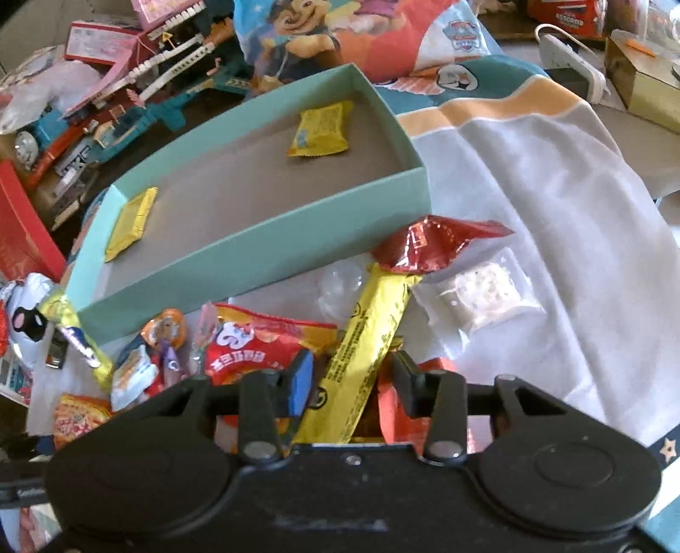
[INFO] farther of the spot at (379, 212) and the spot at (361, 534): The spot at (379, 212).
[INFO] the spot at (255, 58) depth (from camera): 362 mm.
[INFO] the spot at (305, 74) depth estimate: 350 mm.
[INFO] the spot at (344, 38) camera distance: 314 mm.
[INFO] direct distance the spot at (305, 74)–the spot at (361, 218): 288 mm.
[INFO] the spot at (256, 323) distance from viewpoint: 187 mm.
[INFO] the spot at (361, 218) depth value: 196 mm.
